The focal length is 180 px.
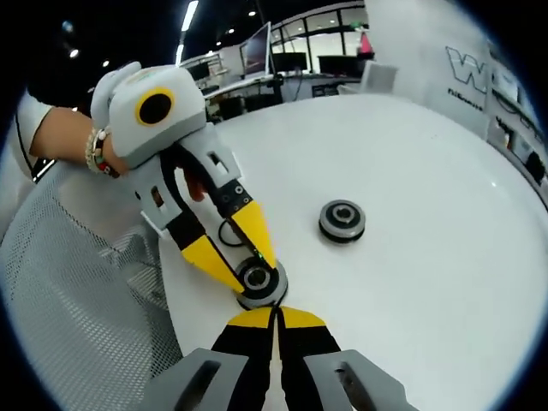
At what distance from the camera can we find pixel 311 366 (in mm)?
46

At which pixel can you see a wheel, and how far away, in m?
[261,281], 0.126 m

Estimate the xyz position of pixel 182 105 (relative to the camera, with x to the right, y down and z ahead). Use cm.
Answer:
(-5.4, -6.5, 8.0)

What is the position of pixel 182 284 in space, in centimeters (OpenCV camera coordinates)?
(-8.8, 6.3, 14.5)

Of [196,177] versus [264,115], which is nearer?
[196,177]

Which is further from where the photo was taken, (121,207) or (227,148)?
(121,207)

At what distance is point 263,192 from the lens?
215 millimetres

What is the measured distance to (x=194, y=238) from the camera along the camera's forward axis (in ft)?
0.35

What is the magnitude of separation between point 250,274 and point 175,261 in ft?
0.31

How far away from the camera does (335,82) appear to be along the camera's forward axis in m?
1.54

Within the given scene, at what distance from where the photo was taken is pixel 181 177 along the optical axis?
11.03 inches

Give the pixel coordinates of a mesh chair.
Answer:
(78, 283)

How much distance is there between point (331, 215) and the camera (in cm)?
15.0

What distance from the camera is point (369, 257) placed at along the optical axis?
138mm

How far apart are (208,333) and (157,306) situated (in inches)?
2.50

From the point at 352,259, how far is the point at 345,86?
5.919 ft

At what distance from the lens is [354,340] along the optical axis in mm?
96

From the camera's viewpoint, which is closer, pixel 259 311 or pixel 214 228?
pixel 259 311

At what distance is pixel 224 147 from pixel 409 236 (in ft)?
0.60
